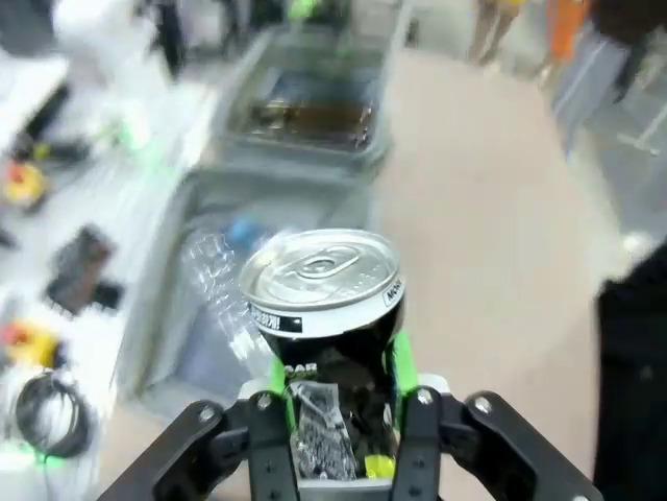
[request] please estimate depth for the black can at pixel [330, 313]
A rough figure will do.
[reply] 101 mm, roughly.
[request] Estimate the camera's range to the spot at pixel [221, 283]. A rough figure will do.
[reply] Its depth is about 428 mm.
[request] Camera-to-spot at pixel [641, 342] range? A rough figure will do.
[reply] Estimated at 372 mm.
